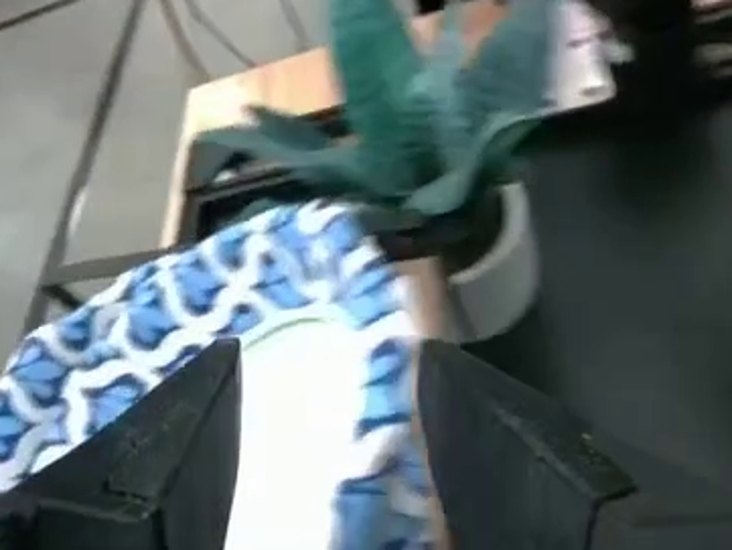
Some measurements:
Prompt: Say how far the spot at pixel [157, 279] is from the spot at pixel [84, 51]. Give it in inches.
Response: 103.0in

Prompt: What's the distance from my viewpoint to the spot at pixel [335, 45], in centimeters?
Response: 34.6cm

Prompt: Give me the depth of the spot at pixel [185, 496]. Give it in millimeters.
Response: 66mm

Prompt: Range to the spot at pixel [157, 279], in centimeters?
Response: 26.0cm

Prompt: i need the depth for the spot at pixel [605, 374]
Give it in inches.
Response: 15.7in

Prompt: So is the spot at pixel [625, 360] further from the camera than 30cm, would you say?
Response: yes

